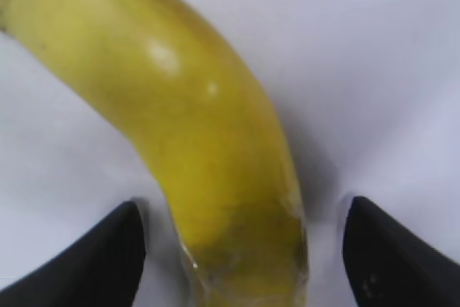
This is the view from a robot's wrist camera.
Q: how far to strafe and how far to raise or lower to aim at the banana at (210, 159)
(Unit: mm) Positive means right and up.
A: -9, +33
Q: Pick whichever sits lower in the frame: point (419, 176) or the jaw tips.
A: the jaw tips
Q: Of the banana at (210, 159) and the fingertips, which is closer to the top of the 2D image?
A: the banana at (210, 159)
